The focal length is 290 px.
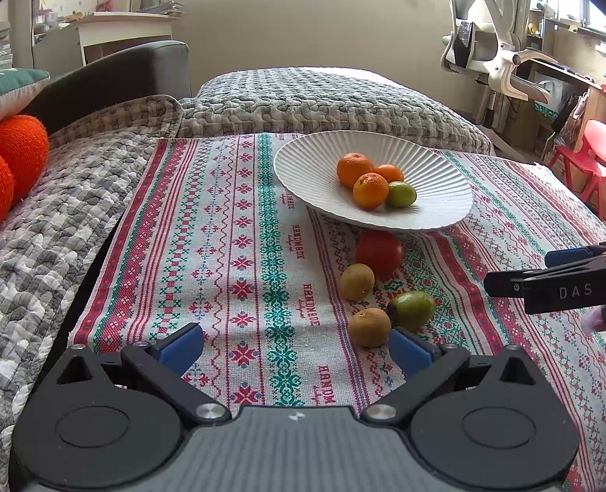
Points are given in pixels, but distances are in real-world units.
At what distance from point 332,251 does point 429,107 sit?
41.2 centimetres

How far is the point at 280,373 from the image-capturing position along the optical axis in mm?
165

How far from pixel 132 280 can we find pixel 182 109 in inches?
13.38

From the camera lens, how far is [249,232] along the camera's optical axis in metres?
0.264

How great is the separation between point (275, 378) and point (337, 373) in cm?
3.8

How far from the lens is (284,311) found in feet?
0.664

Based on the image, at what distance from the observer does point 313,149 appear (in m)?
0.337

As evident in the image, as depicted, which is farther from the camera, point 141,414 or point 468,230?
point 468,230

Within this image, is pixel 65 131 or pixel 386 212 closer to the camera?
pixel 386 212

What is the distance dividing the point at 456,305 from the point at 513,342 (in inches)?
2.43

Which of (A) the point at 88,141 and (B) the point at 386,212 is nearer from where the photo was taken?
(B) the point at 386,212

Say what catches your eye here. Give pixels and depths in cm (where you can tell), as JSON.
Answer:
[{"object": "red tomato", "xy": [379, 252], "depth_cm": 21.8}, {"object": "small green fruit", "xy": [401, 194], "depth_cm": 28.0}, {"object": "white ribbed bowl", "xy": [305, 166], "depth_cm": 31.3}, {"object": "office chair", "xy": [488, 45]}, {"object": "orange knitted pillow", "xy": [18, 150]}, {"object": "red plastic chair", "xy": [585, 154]}]

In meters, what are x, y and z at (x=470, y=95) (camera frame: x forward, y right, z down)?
(1.775, 1.323, -1.206)

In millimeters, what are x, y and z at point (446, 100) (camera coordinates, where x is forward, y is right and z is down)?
(1827, 1101, -1126)

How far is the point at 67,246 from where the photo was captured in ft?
0.666

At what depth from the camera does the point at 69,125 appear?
40.3 centimetres

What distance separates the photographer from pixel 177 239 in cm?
24.8

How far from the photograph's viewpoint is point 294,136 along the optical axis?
39.4 centimetres
